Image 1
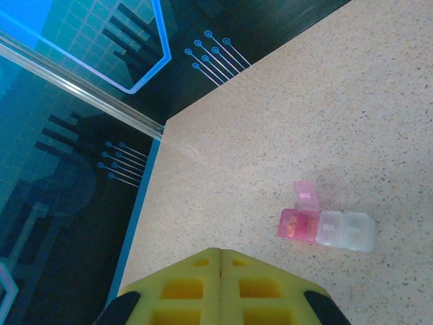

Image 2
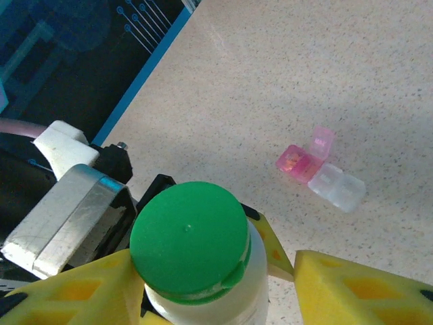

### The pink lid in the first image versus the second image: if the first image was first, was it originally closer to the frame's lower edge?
yes

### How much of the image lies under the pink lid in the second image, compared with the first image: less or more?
more

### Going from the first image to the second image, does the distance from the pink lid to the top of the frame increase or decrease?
decrease

